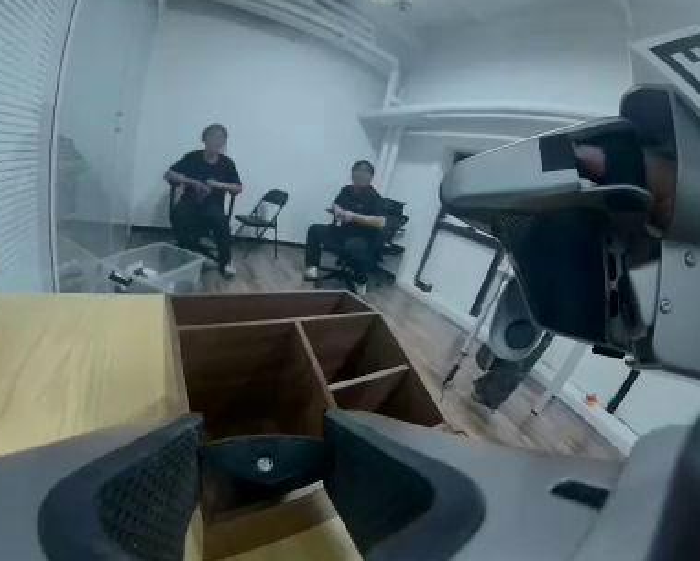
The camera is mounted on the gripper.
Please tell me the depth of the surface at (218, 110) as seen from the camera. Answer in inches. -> That's 91 in.
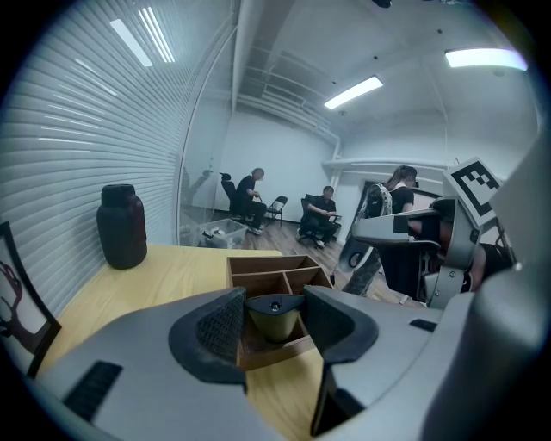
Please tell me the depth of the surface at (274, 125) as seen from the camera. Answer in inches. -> That's 104 in.
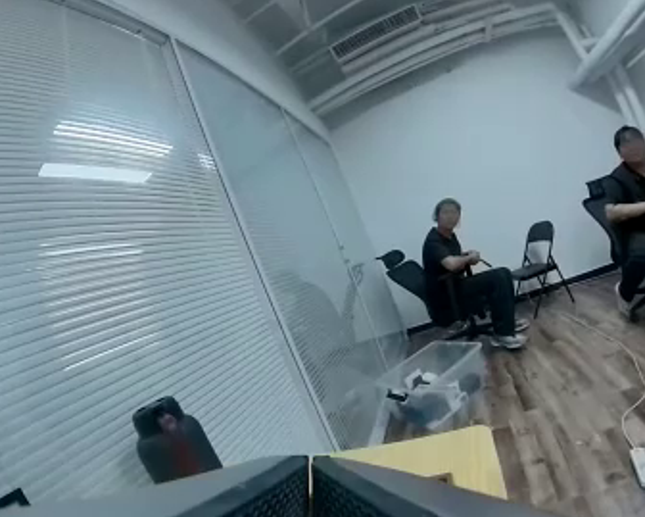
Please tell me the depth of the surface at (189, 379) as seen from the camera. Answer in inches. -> That's 26 in.
